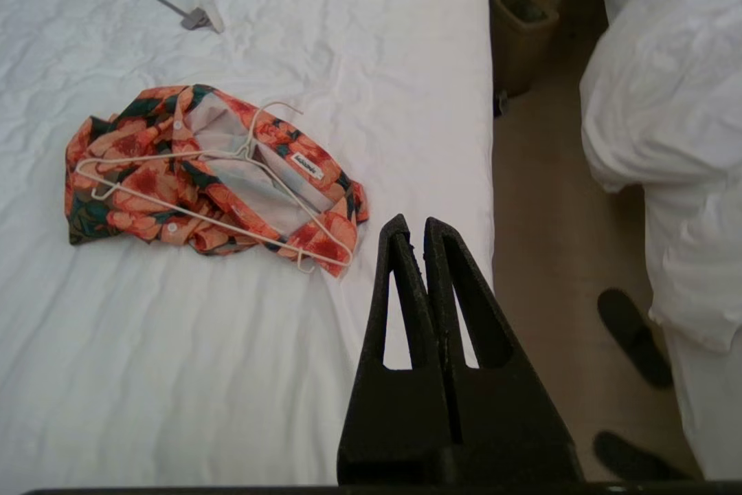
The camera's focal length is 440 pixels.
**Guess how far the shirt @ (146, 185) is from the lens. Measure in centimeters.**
58.6 centimeters.

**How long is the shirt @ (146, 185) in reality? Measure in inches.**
16.7 inches.

